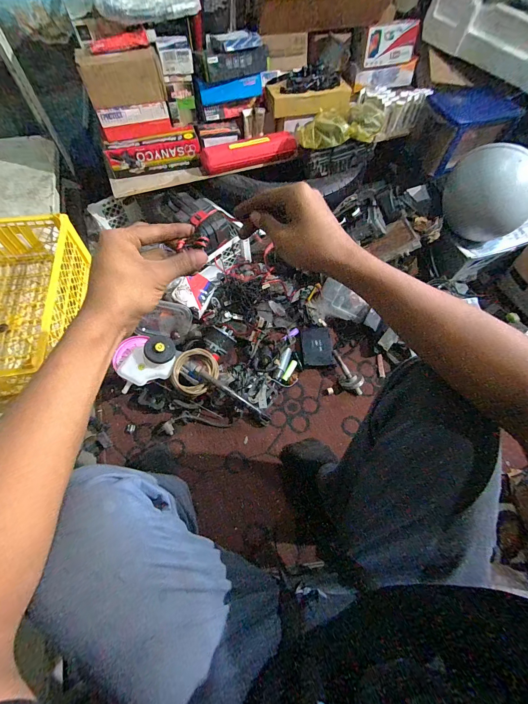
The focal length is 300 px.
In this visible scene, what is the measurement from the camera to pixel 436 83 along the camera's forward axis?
0.938 m

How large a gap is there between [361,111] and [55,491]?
1.078m

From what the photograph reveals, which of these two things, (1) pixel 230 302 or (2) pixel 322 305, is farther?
(2) pixel 322 305

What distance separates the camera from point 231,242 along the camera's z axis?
894mm

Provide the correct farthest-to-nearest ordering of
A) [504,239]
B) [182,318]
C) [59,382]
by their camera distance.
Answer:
[504,239] → [182,318] → [59,382]

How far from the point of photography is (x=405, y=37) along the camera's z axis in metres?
0.876

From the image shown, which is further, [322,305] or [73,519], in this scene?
[322,305]

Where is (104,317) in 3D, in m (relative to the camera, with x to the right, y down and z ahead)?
(-0.142, -0.031, 0.263)

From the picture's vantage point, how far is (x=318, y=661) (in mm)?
337

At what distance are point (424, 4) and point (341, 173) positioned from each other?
20.32 inches

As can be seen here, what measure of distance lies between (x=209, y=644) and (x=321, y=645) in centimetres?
14.2

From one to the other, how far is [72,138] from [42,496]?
4.209 ft

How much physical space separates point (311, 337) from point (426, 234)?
1.451ft

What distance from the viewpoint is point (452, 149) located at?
3.050ft

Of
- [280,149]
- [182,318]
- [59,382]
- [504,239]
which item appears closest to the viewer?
[59,382]

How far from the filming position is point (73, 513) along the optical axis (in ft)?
0.813

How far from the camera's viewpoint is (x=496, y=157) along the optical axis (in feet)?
2.500

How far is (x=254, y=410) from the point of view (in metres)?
0.780

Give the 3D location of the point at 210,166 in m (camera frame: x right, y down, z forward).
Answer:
(-0.162, -0.559, 0.893)

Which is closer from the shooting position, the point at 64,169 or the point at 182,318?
the point at 182,318

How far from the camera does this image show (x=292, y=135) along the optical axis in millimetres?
886

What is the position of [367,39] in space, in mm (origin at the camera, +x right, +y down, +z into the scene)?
(303, -915, 866)

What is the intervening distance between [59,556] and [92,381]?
5.42 inches
